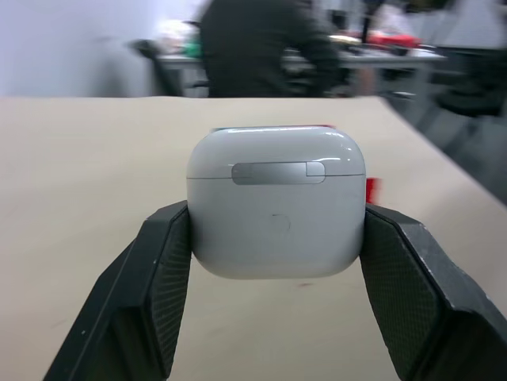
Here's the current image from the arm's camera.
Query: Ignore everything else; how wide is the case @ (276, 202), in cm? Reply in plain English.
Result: Around 5.1 cm across.
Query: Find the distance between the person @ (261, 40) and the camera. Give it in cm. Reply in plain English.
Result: It's roughly 100.1 cm from the lens.
